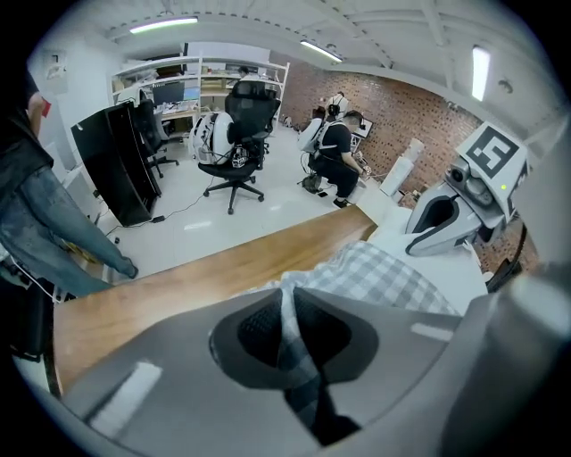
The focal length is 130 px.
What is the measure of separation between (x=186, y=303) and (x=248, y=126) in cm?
138.9

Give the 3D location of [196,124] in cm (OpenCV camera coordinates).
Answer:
(-69.3, -74.9, 76.3)

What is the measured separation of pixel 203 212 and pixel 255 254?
1194 millimetres

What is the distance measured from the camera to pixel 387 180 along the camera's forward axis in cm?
237.2

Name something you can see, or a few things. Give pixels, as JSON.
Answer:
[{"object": "checked pillowcase", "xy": [383, 273]}]

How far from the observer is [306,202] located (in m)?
1.627

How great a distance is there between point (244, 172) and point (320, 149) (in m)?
0.871

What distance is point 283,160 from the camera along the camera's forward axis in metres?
2.290

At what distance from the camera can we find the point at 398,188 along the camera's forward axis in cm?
232.5

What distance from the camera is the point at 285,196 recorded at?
1.599 metres

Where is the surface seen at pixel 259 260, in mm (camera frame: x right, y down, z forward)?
(-59, 72, 261)

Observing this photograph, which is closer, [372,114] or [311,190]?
[311,190]

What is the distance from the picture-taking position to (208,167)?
975 mm

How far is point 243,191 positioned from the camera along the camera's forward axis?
1.496 meters

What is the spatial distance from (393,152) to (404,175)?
2.507ft

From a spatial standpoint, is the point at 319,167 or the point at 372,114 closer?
the point at 319,167

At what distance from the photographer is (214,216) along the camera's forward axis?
3.886ft
